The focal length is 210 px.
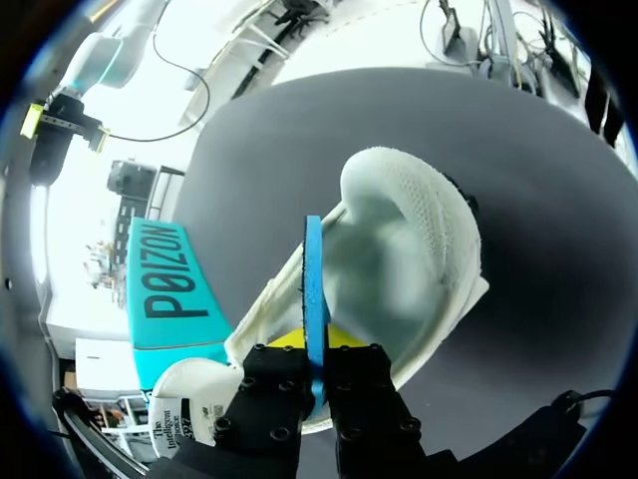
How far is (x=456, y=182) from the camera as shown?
0.133m

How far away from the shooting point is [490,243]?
0.113m

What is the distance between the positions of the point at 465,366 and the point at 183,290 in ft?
1.255

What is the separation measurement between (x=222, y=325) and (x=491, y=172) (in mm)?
370

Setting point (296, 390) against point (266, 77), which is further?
point (266, 77)

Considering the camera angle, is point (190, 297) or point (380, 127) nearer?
point (380, 127)

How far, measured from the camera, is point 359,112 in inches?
7.67

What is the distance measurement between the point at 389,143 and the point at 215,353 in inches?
13.45

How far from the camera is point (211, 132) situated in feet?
1.633

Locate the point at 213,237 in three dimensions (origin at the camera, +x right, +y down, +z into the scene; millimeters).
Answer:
(-195, -16, 351)

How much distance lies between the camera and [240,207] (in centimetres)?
30.4

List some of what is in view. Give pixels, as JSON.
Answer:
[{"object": "thin blue insole", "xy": [312, 279]}, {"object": "shoe", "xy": [408, 259]}]

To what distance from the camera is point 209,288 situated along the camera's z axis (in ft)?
1.108

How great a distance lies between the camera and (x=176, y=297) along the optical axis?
270 millimetres

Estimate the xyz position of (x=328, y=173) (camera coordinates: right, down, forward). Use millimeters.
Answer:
(8, -75, 209)

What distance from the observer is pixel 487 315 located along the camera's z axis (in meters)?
0.107

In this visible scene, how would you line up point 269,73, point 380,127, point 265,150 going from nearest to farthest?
point 380,127 < point 265,150 < point 269,73

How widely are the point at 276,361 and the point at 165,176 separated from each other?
3032 millimetres
